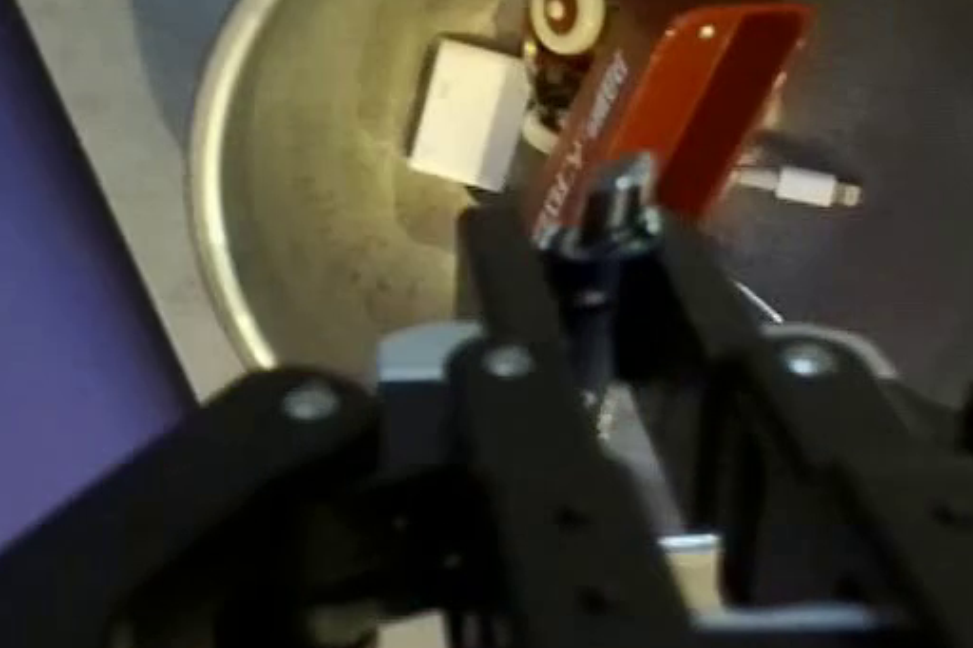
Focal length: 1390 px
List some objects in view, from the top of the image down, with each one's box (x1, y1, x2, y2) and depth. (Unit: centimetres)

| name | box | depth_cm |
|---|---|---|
| white cube | [407, 38, 530, 190] | 37.2 |
| white cable connector | [732, 165, 863, 207] | 37.0 |

